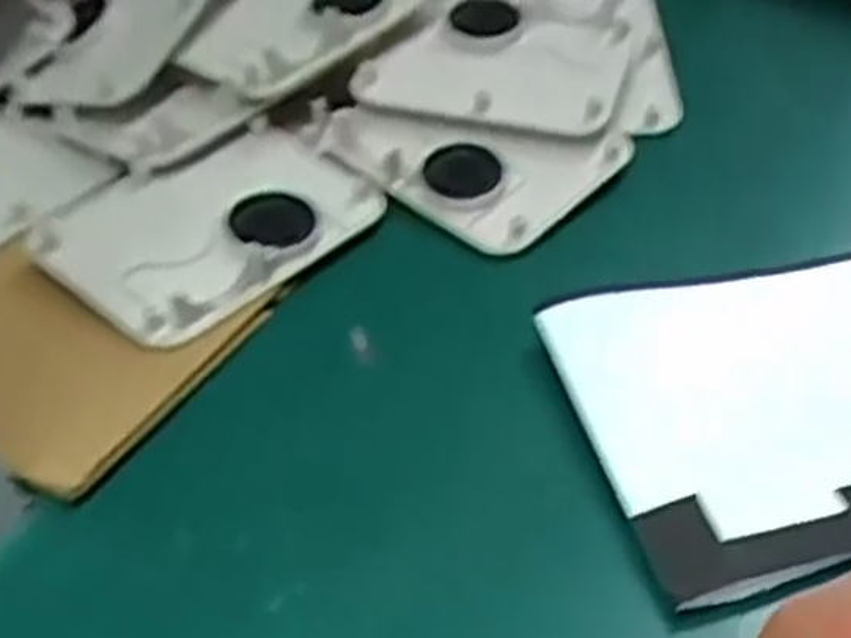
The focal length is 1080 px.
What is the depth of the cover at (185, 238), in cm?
47.3
